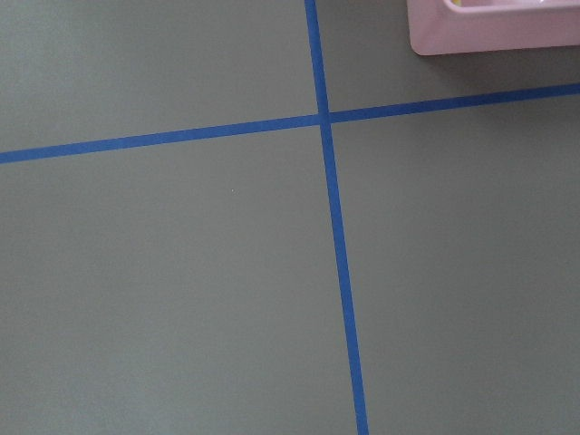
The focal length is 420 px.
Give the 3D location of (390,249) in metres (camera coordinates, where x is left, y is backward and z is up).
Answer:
(-0.091, -0.385, -0.027)

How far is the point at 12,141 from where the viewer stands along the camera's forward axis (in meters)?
0.38

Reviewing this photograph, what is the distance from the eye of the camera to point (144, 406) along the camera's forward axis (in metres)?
0.39

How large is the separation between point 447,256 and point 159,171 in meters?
0.27

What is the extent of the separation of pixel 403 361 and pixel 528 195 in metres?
0.19

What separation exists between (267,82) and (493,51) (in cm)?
20.7

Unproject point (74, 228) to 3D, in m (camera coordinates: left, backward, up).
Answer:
(0.196, -0.383, -0.008)

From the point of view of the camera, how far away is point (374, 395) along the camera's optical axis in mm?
387

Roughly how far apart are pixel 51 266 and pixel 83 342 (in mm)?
75

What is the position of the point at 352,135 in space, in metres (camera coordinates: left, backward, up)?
(-0.057, -0.383, 0.077)

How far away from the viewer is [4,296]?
15.09 inches

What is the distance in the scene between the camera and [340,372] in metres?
0.39

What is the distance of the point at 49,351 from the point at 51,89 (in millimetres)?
238

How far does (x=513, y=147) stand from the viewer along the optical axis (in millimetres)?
384

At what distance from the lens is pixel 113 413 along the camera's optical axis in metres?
0.39

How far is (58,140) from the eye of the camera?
381 millimetres

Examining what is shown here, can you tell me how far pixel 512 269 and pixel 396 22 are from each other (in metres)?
0.25

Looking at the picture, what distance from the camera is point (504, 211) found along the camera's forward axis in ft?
1.26
